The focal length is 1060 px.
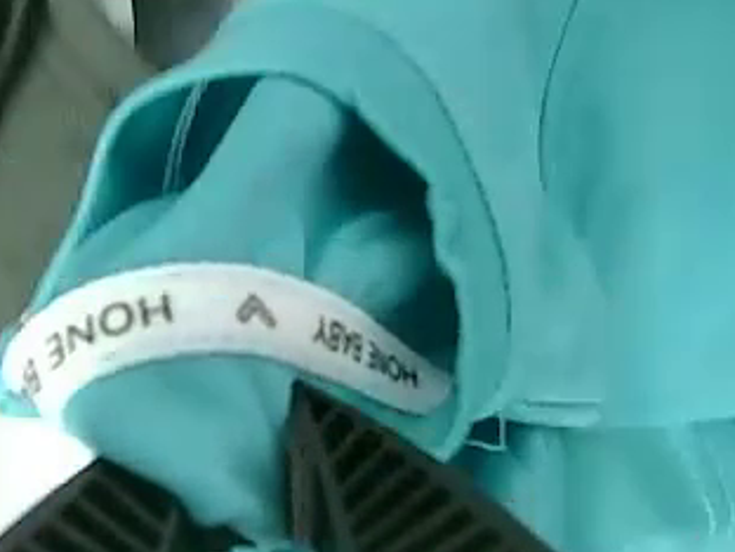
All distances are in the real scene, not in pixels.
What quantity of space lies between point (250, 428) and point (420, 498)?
0.076ft

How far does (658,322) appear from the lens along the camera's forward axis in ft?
0.723

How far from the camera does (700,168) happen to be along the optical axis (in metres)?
0.223

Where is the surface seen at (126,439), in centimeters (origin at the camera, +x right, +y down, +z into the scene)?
(-2.5, 1.7, 11.1)

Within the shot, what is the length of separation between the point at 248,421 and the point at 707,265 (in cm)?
13.2

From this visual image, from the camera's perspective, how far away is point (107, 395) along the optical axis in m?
0.112

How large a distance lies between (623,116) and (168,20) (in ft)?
0.368

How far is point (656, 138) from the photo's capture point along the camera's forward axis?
22.3 cm

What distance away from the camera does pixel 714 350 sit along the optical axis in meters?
0.220

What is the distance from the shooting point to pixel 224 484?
0.113 m

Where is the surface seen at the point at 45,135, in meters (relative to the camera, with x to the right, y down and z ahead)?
(-0.067, -0.029, 0.218)

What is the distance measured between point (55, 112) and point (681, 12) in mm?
133

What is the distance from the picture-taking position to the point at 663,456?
0.733 feet

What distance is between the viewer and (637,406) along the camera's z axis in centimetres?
21.9

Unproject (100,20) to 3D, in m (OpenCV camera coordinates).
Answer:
(-0.054, -0.052, 0.212)

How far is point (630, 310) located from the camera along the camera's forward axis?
0.722 ft

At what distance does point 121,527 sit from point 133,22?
0.173 metres

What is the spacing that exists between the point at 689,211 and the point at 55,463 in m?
0.152
